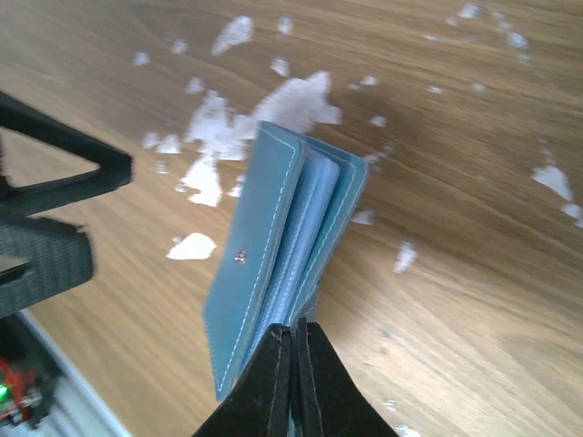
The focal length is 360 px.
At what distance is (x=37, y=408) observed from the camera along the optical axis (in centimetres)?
29.6

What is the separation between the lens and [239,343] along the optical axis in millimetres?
123

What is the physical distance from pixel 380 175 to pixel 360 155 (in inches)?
0.50

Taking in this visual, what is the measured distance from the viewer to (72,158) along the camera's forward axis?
0.266 meters

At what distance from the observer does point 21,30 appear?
0.957 feet

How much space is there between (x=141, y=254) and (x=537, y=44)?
231mm

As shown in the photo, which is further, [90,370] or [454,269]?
[90,370]

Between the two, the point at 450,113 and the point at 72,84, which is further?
the point at 72,84

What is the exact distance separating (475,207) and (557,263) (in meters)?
0.033

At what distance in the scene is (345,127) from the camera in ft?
0.524

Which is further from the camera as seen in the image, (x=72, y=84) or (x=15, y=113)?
(x=72, y=84)

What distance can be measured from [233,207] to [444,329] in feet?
0.386

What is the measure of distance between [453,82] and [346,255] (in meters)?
0.083

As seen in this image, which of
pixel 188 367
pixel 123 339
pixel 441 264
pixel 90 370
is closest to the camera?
pixel 441 264

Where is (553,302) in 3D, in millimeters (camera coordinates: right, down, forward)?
(93, 30, 126)

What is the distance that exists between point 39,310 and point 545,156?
14.58 inches

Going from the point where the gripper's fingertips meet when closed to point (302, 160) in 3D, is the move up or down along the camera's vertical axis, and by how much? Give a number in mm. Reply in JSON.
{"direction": "up", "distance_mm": 51}

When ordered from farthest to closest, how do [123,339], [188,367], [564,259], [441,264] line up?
1. [123,339]
2. [188,367]
3. [441,264]
4. [564,259]

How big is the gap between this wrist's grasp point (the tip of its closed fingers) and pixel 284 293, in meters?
0.022

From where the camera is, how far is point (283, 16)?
0.563 ft

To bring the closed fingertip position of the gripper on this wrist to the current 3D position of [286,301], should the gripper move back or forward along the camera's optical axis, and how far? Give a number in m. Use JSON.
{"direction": "forward", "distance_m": 0.020}

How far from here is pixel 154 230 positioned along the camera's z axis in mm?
226

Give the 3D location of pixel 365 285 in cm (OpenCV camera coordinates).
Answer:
(3.3, 2.9, 16.0)

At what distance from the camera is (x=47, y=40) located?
27.4 cm

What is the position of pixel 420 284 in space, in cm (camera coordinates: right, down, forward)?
(5.3, 2.7, 14.8)

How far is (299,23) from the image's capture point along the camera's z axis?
0.168m

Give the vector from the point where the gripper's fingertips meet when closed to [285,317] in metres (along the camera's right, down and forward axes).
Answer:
(-0.003, -0.001, 0.020)
